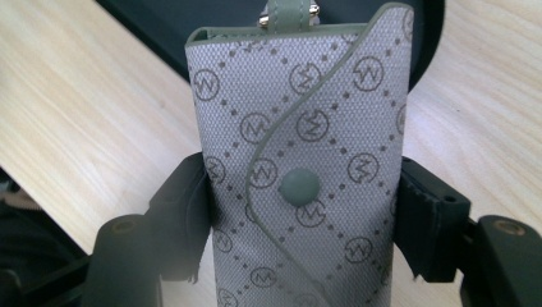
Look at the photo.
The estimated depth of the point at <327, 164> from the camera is 0.073m.
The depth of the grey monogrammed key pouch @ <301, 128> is 0.071m.
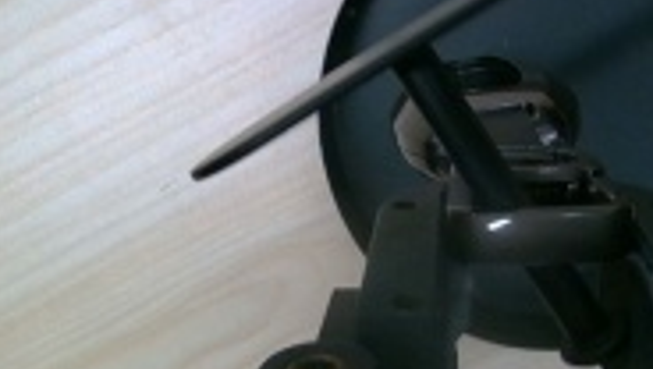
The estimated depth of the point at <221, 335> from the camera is 0.286m.
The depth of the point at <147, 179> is 0.278m.
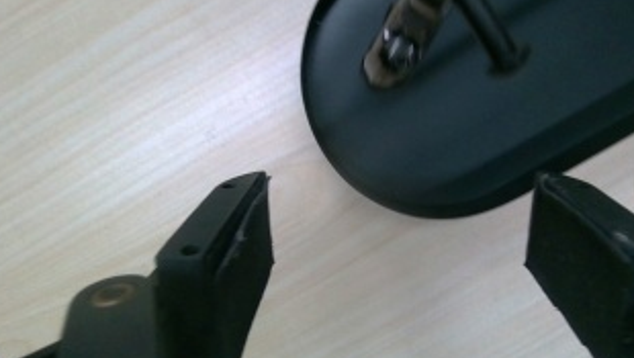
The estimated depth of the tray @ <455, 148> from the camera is 0.254m.
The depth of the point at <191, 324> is 0.073m.
